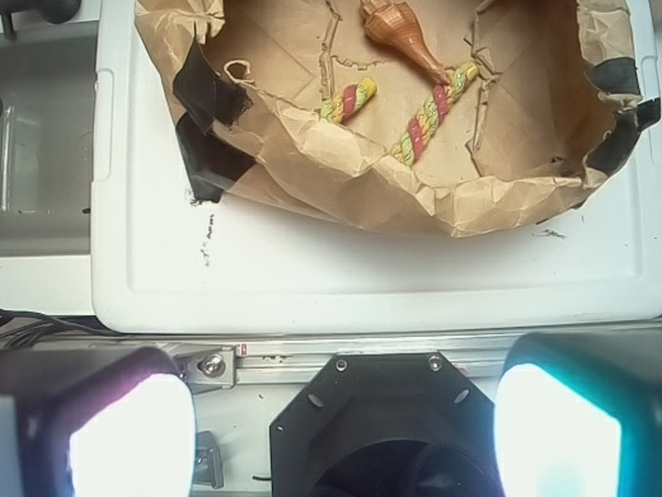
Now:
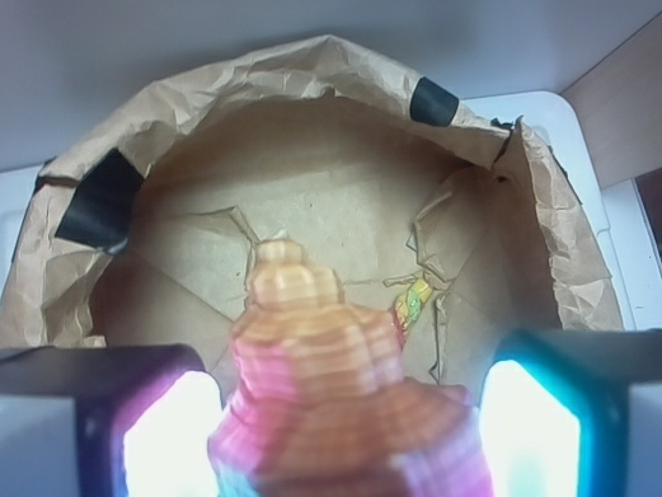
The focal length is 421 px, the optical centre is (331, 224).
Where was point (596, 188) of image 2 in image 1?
[650, 25]
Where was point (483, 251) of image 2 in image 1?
[533, 54]
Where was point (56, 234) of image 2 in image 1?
out of view
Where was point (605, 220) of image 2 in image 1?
[653, 50]
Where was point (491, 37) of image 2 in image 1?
out of view
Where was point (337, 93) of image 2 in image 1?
out of view
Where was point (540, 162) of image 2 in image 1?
out of view
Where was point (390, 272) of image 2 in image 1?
[446, 58]
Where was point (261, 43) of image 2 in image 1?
out of view
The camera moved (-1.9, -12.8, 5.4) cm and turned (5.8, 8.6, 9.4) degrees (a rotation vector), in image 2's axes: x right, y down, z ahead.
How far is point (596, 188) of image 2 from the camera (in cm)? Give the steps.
In image 1: (650, 25)
Lens distortion: too large to triangulate
Estimated depth ~ 28.7 cm
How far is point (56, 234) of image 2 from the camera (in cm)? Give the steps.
In image 1: out of view, so can't triangulate
Estimated depth ~ 14.8 cm
